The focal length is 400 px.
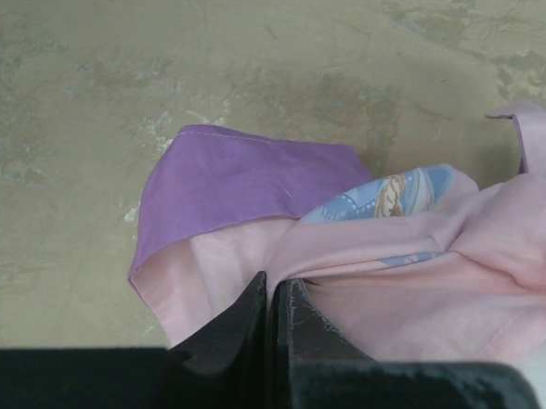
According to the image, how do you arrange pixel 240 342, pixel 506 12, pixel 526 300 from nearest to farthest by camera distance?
pixel 240 342, pixel 526 300, pixel 506 12

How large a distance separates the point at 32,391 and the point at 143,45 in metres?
0.33

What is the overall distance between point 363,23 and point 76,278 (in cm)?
30.9

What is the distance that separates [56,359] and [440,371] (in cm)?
3.2

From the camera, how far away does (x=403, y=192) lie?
0.539 feet

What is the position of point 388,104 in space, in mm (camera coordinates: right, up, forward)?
(95, 82, 322)

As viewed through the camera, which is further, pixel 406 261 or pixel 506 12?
pixel 506 12

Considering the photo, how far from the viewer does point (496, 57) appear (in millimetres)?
320

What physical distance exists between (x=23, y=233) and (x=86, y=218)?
0.05 metres

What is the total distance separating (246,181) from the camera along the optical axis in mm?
192

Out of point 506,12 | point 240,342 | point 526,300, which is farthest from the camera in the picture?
point 506,12

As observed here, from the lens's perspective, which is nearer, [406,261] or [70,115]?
[406,261]

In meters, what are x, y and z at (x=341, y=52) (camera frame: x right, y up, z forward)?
(0.056, 0.124, 0.321)

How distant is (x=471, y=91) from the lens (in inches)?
12.63

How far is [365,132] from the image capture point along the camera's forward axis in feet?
1.06

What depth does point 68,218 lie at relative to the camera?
1.066 feet

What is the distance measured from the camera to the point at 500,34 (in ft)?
1.05

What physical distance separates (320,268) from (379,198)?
0.04m

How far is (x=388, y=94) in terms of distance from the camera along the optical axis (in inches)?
12.66

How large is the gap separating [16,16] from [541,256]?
1.268 ft

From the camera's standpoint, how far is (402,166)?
322 millimetres

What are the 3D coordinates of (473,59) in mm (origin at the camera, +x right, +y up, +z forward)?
(167, 121, 321)

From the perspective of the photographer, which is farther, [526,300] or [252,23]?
[252,23]
